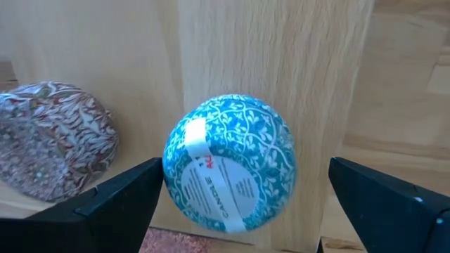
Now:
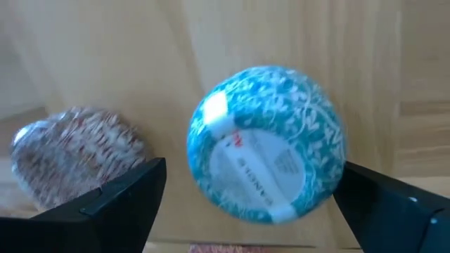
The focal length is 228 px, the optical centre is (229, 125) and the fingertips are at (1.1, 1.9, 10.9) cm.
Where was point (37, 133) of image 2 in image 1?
[9, 104]
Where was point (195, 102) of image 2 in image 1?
[172, 105]
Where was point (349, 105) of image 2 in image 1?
[305, 137]
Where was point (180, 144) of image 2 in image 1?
[150, 134]
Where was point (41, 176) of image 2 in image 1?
[2, 145]
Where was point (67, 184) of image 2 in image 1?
[31, 157]
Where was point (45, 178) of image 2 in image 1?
[6, 148]
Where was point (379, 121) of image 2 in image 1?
[324, 153]
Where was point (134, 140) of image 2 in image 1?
[107, 126]
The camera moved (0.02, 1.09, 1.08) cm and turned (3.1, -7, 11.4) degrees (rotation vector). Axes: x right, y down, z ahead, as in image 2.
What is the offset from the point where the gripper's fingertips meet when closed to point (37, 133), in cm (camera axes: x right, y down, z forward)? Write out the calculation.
In image 1: (9, 104)
Lens distortion: small
Without the rotation = (9, 104) rotated by (-3.1, 7, -11.4) degrees = (58, 155)
Disparity in y = 155 - 133 = 22 px
Pixels from centre = 155 - 125 = 30 px
Depth = (focal length × move down - pixels from centre × move ahead) / disparity = (228 × 1.09 - 30 × 1.08) / 22 = (248.52 - 32.4) / 22 = 216.12 / 22 = 9.8 cm
Right of the camera = (x - centre x) × depth / focal length = (37 - 229) × 9.8 / 228 = -8.3 cm
Down from the camera = (y - centre y) × depth / focal length = (133 - 125) × 9.8 / 228 = 0.3 cm
From the fingertips = (right, down, depth) - fingertips = (-8.3, 0.3, 9.8) - (1.1, 1.9, 10.9) = (-9.4, -1.6, -1.1) cm
Between the fingers? no
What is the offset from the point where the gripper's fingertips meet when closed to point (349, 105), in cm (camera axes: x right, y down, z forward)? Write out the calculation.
In image 1: (305, 137)
Lens distortion: small
Without the rotation = (305, 137) rotated by (-3.1, 7, -11.4) degrees = (340, 131)
Disparity in y = 131 - 105 = 26 px
Pixels from centre = 131 - 125 = 6 px
Depth = (focal length × move down - pixels from centre × move ahead) / disparity = (228 × 1.09 - 6 × 1.08) / 26 = (248.52 - 6.48) / 26 = 242.04 / 26 = 9.3 cm
Right of the camera = (x - centre x) × depth / focal length = (349 - 229) × 9.3 / 228 = 4.9 cm
Down from the camera = (y - centre y) × depth / focal length = (105 - 125) × 9.3 / 228 = -0.8 cm
From the fingertips = (right, down, depth) - fingertips = (4.9, -0.8, 9.3) - (1.1, 1.9, 10.9) = (3.8, -2.7, -1.6) cm
Between the fingers? no
